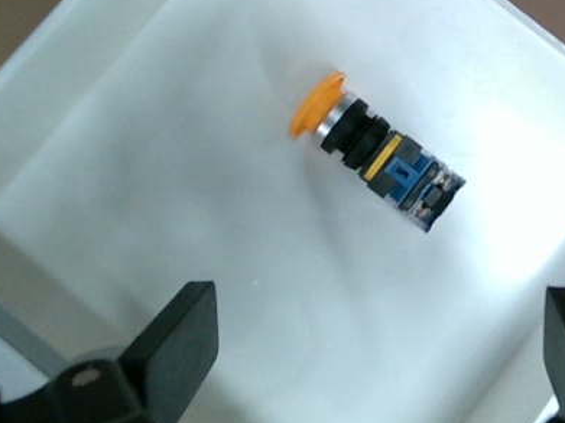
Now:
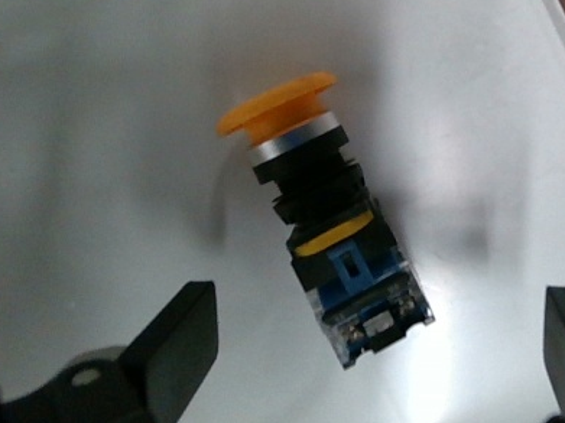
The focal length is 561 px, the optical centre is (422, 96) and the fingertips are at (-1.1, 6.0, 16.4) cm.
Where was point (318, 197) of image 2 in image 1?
[364, 143]
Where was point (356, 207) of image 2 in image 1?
[387, 136]
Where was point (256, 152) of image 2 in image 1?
[317, 135]
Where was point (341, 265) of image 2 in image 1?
[395, 173]
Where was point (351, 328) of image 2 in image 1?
[420, 208]
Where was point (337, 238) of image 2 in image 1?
[385, 158]
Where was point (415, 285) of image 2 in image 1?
[444, 166]
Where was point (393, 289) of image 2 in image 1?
[433, 174]
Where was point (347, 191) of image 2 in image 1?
[380, 132]
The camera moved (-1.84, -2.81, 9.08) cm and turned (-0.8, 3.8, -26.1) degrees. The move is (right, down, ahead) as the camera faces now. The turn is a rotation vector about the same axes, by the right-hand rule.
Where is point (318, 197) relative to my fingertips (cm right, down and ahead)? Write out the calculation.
In image 1: (364, 143)
Lens distortion: small
With the camera's turn undone = (364, 143) rotated by (0.8, -3.8, 26.1) degrees = (314, 97)
Shift in y = 97 - 197 = -100 px
Pixels from centre = 97 - 96 = 1 px
Depth = (focal length * move down - pixels from centre * move ahead) / shift = (561 * (-2.81) - 1 * 9.08) / (-100) = (-1576.41 - 9.08) / (-100) = -1585.49 / (-100) = 15.9 cm
Right of the camera = (x - centre x) * depth / focal length = (318 - 422) * 15.9 / 561 = -2.9 cm
Down from the camera = (y - centre y) * depth / focal length = (197 - 96) * 15.9 / 561 = 2.9 cm
From the fingertips = (right, down, depth) - fingertips = (-2.9, 2.9, 15.9) - (-1.1, 6.0, 16.4) = (-1.8, -3.1, -0.5) cm
Is that point where the fingertips would close? no
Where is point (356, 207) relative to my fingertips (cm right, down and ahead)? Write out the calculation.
In image 1: (387, 136)
Lens distortion: small
With the camera's turn undone = (387, 136) rotated by (0.8, -3.8, 26.1) degrees = (338, 101)
Shift in y = 101 - 207 = -106 px
Pixels from centre = 101 - 96 = 5 px
Depth = (focal length * move down - pixels from centre * move ahead) / shift = (561 * (-2.81) - 5 * 9.08) / (-106) = (-1576.41 - 45.4) / (-106) = -1621.81 / (-106) = 15.3 cm
Right of the camera = (x - centre x) * depth / focal length = (356 - 422) * 15.3 / 561 = -1.8 cm
Down from the camera = (y - centre y) * depth / focal length = (207 - 96) * 15.3 / 561 = 3.0 cm
From the fingertips = (right, down, depth) - fingertips = (-1.8, 3.0, 15.3) - (-1.1, 6.0, 16.4) = (-0.7, -3.0, -1.1) cm
Is that point where the fingertips would close? no
